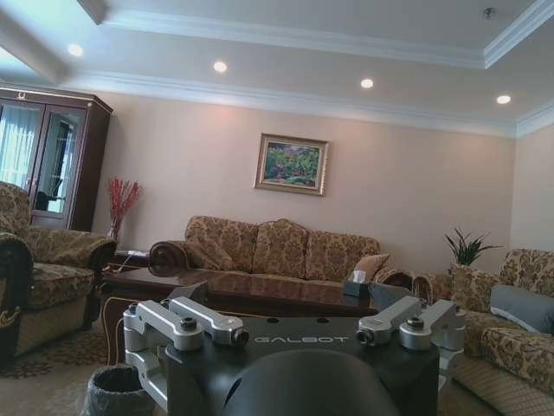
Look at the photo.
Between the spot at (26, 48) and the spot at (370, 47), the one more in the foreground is the spot at (370, 47).
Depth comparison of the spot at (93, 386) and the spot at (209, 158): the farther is the spot at (209, 158).
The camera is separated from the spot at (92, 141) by 363 centimetres.
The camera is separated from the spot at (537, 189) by 353 centimetres.
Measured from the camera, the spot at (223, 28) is 297 centimetres away.
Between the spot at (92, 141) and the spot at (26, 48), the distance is 111 centimetres.
